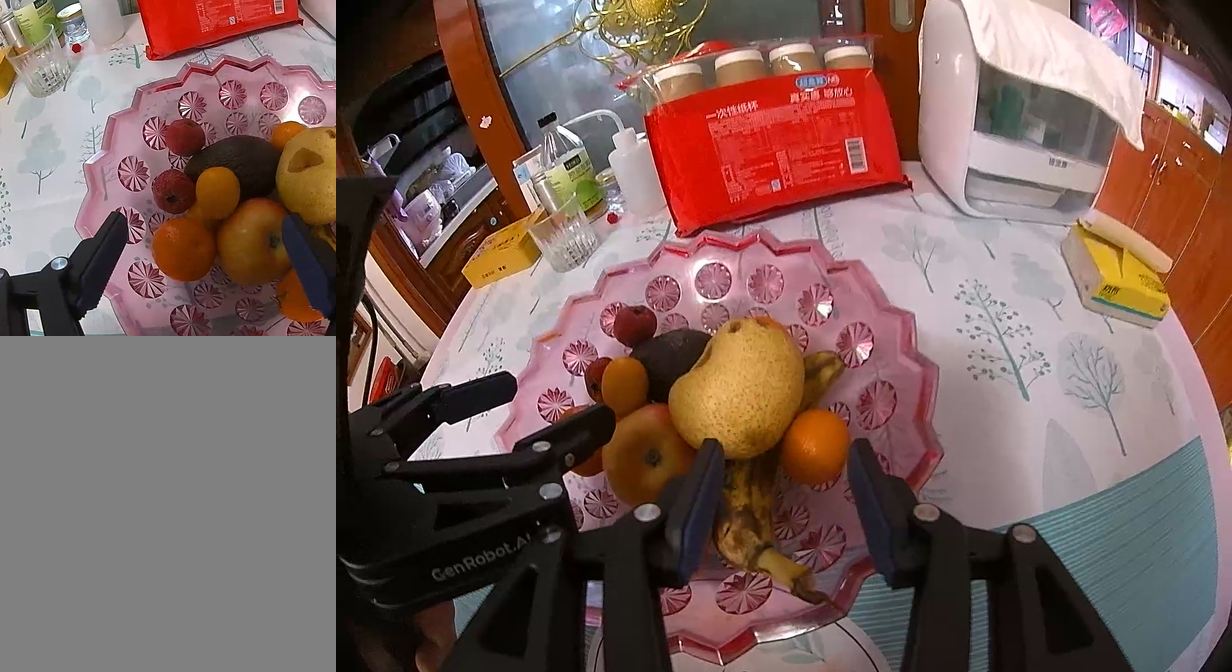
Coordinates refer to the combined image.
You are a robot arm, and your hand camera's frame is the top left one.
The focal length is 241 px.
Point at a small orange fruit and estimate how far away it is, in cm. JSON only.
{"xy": [217, 193], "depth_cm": 16.0}
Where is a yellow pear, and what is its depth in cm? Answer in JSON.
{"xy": [319, 175], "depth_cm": 14.1}
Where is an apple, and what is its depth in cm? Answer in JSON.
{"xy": [251, 241], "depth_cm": 14.5}
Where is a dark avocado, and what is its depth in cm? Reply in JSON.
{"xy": [235, 161], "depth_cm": 18.2}
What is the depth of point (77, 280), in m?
0.063
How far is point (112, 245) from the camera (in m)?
0.090
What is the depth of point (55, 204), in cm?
21.7
